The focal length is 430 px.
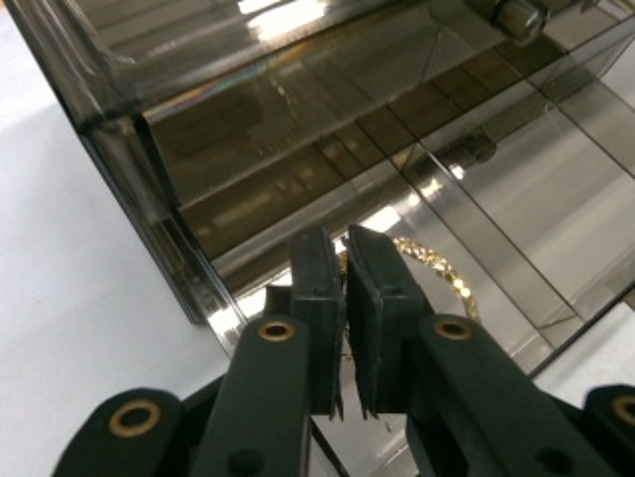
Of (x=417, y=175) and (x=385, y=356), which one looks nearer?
(x=385, y=356)

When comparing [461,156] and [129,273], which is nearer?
[129,273]

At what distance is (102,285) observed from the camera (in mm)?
157

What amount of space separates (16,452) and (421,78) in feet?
0.541

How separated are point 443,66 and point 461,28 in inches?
0.41

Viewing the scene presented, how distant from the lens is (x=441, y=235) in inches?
7.05

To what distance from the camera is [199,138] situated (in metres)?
0.079

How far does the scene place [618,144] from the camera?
0.211 m

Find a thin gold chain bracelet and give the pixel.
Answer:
(429, 261)

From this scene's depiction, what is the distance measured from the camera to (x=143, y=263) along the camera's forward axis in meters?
0.163

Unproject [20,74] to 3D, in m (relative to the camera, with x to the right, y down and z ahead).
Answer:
(-0.145, -0.080, 0.201)

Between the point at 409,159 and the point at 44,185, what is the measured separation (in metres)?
0.158

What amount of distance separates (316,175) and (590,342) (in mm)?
122

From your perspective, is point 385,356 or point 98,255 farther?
point 98,255

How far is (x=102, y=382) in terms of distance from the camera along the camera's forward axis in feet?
0.465

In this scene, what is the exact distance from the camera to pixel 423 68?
11.0cm

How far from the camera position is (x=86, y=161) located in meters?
0.182

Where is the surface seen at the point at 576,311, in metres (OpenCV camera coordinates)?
(0.098, 0.028, 0.169)
